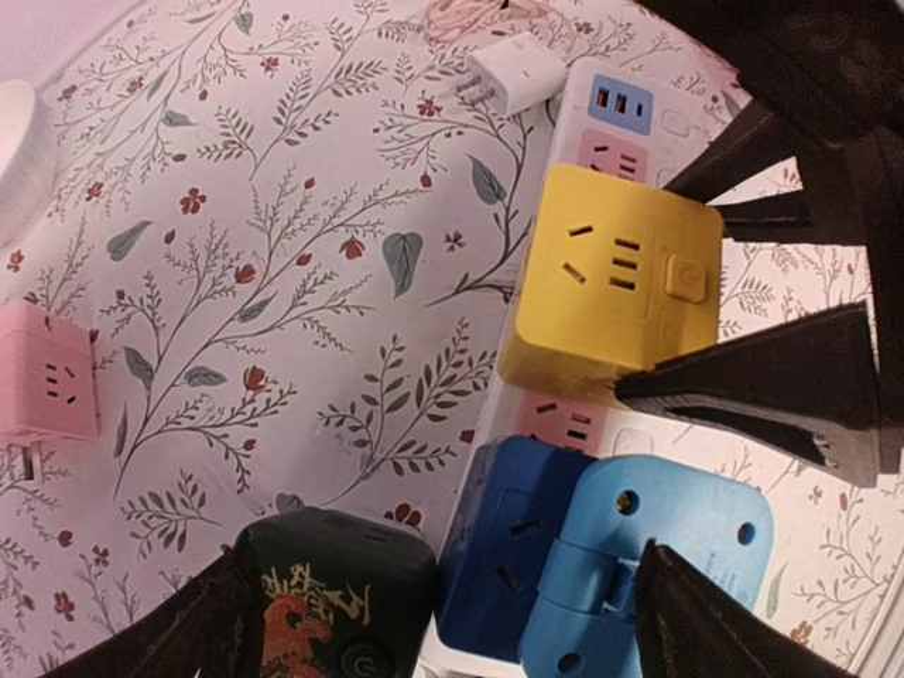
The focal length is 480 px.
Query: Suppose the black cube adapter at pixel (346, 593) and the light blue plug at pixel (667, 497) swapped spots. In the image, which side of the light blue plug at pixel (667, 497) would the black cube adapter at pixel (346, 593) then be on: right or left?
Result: right
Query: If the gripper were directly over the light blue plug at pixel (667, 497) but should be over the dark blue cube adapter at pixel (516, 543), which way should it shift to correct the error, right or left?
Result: left
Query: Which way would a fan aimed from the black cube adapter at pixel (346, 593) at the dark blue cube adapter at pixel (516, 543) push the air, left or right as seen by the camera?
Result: right
